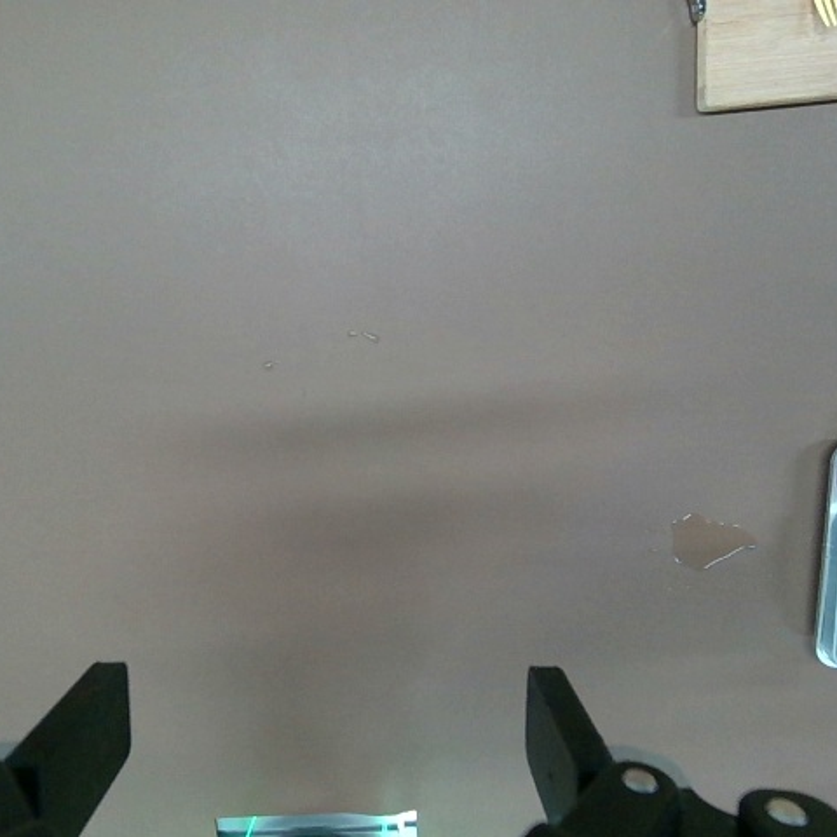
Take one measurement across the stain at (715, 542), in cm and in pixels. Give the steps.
Physical span ≈ 6.8 cm
Endpoints: (673, 542), (754, 542)
Apparent span = 754 − 673 = 81 px
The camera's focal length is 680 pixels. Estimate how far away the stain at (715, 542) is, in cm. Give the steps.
Distance from the camera = focal length × physical span / apparent span = 680 × 6.8 / 81 = 57.1 cm
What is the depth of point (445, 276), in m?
0.525
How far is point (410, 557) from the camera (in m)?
0.582
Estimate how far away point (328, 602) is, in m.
0.594
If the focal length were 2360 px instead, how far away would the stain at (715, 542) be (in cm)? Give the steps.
Distance from the camera = focal length × physical span / apparent span = 2360 × 6.8 / 81 = 198.1 cm
